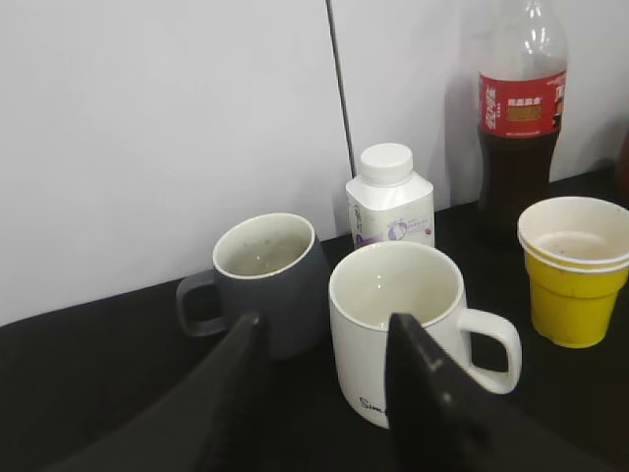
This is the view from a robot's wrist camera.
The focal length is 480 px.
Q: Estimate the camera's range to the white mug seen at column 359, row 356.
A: Approx. 28 cm.
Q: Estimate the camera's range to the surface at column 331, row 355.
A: Approx. 35 cm.
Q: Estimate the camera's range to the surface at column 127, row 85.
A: Approx. 38 cm.
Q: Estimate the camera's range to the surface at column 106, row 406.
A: Approx. 35 cm.
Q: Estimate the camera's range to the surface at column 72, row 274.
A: Approx. 44 cm.
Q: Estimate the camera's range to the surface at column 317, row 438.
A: Approx. 30 cm.
